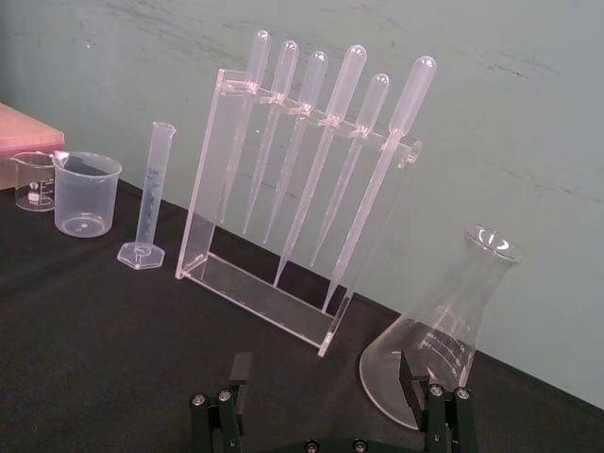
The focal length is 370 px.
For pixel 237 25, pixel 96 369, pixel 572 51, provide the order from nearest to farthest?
pixel 96 369, pixel 572 51, pixel 237 25

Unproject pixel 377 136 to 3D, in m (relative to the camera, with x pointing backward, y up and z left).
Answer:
(-0.267, 0.069, -0.051)

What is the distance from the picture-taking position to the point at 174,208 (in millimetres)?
458

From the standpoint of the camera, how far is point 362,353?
0.337 m

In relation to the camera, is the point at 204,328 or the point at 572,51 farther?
the point at 572,51

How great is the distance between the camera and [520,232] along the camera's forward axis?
0.579 meters

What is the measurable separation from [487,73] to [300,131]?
39.3cm

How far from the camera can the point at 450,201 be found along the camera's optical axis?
1.968ft

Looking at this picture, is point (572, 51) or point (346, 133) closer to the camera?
point (346, 133)

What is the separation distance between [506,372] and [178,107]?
685mm

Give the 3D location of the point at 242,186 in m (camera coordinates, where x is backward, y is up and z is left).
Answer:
(-0.724, 0.090, 0.124)

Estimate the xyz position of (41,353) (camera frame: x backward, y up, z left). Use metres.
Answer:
(-0.241, -0.079, 0.174)

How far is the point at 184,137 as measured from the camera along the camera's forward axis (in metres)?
0.736

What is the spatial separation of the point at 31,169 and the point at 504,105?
23.25 inches

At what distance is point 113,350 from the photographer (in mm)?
260

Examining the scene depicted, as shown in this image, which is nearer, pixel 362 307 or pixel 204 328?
pixel 204 328

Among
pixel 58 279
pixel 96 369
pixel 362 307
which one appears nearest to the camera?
pixel 96 369

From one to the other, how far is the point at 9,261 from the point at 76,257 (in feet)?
0.155

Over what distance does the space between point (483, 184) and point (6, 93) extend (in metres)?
1.051

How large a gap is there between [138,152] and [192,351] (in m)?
0.631

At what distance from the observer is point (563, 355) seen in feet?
2.009

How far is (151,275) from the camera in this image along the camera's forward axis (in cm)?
34.1

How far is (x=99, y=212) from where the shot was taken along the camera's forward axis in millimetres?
348
